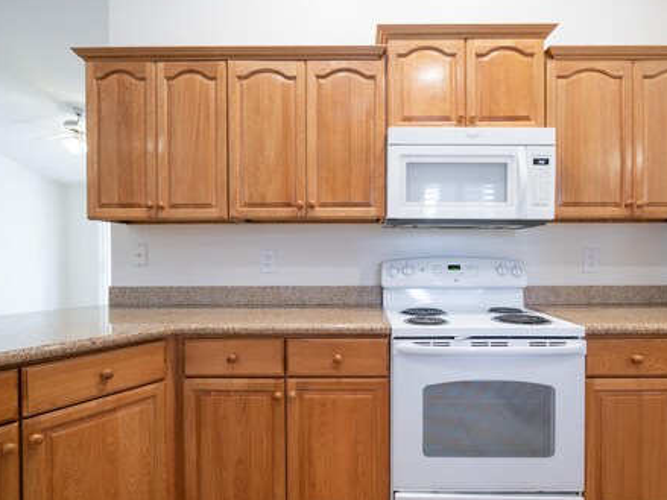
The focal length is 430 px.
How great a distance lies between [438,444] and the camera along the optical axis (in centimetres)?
158

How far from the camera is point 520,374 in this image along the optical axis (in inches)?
60.7

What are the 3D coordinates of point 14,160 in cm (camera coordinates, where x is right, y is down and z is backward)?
(-398, -113, -582)

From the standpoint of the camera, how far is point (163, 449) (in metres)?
1.66

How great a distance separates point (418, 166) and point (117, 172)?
135 centimetres

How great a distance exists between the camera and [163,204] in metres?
2.02

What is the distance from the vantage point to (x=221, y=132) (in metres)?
2.00

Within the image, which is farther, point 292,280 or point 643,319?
point 292,280

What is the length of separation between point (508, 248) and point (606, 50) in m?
1.01

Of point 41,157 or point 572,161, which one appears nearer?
point 572,161

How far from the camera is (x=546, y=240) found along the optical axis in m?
2.20

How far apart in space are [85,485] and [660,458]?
6.71ft

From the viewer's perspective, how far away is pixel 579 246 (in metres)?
2.18

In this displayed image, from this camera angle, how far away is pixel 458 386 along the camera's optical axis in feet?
5.18

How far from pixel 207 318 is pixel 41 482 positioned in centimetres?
73

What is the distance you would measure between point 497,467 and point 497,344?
1.50 ft

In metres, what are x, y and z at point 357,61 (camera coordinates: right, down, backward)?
(0.12, -0.84, -1.95)

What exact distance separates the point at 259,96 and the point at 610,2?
191 cm

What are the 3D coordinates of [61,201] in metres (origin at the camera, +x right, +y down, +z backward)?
(-4.02, -0.72, -6.84)

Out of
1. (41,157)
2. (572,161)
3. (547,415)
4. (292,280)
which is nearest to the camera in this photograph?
(547,415)

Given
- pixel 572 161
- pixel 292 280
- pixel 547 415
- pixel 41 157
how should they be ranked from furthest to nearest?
pixel 41 157 → pixel 292 280 → pixel 572 161 → pixel 547 415

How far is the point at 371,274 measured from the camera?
7.36ft

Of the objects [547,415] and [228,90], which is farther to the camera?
[228,90]
